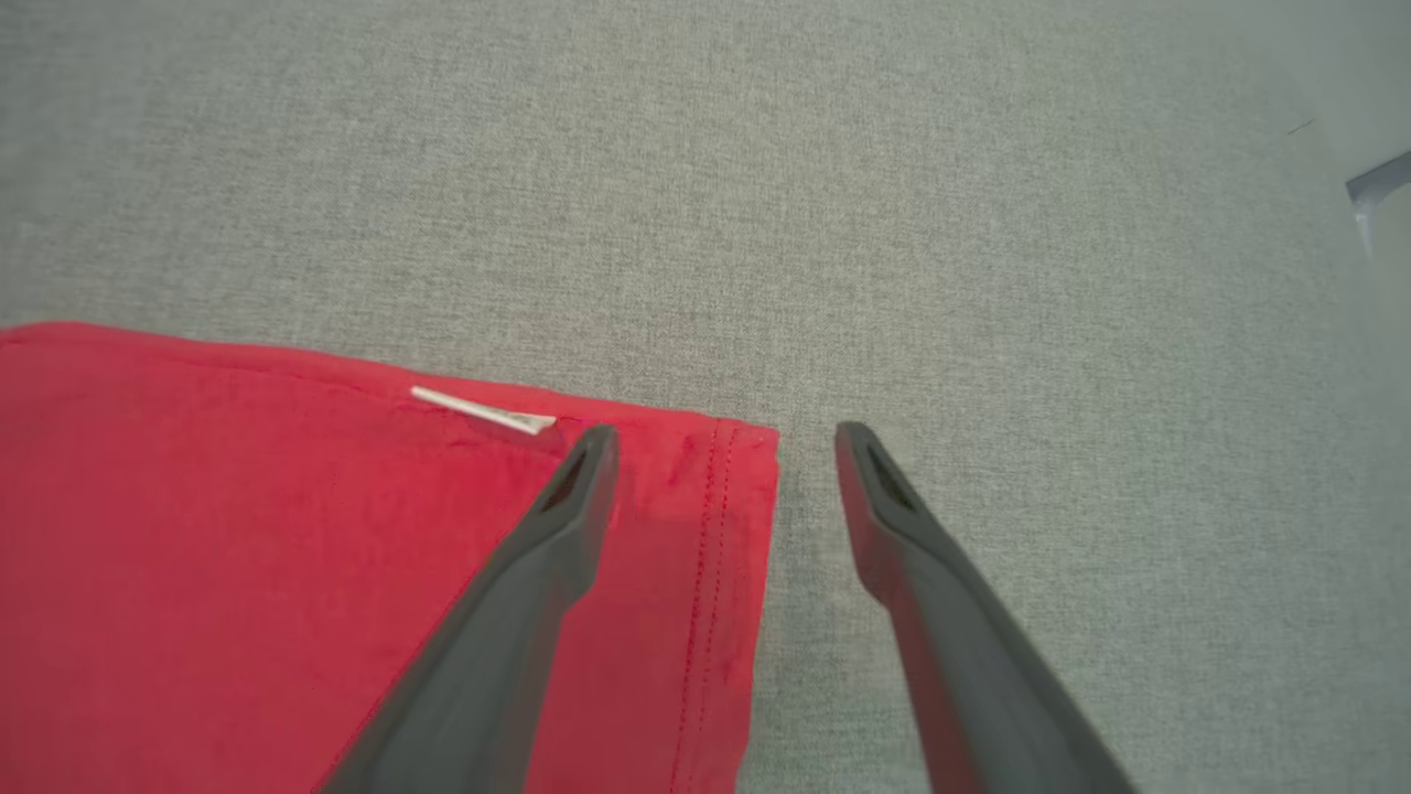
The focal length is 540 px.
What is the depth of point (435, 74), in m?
0.175
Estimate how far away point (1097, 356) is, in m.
0.192
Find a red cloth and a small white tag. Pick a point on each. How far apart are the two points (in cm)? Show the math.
Red cloth: at (257, 508), depth ~ 13.6 cm
Small white tag: at (526, 422), depth ~ 14.5 cm
Gap in the image plane ~ 7.0 cm
Depth gap = 14.5 - 13.6 = 0.9 cm
Distance = sqrt(gap in the image plane**2 + depth gap**2) = sqrt(7.0**2 + 0.9**2) = 7.1 cm
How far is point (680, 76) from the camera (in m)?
0.190
